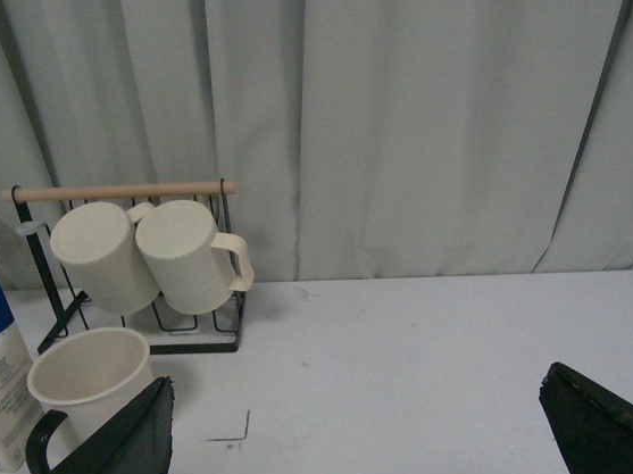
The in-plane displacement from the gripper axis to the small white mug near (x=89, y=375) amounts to 20.8 centimeters to the left and 21.9 centimeters down.
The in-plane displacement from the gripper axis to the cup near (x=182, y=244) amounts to 11.9 centimeters to the left and 11.1 centimeters down.
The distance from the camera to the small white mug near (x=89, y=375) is 41.9 centimeters.
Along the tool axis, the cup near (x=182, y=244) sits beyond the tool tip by 29.7 centimeters.
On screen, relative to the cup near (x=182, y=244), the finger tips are lower.
